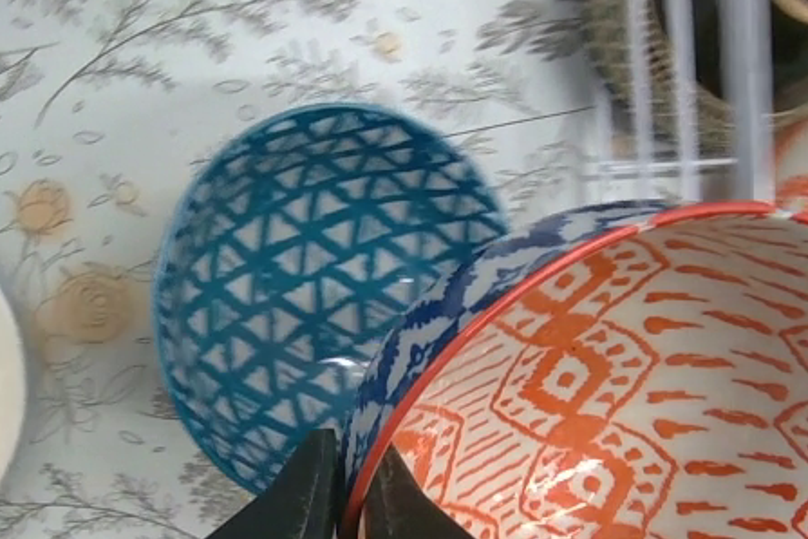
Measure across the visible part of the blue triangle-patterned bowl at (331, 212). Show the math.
True size ≈ 10.6 cm
Edges: (177, 411), (418, 124)
Size in the image = √((418 − 177)² + (411 − 124)²) = 375 px
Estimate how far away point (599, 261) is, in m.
0.15
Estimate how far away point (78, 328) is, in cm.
26.1
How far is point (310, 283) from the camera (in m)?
0.25
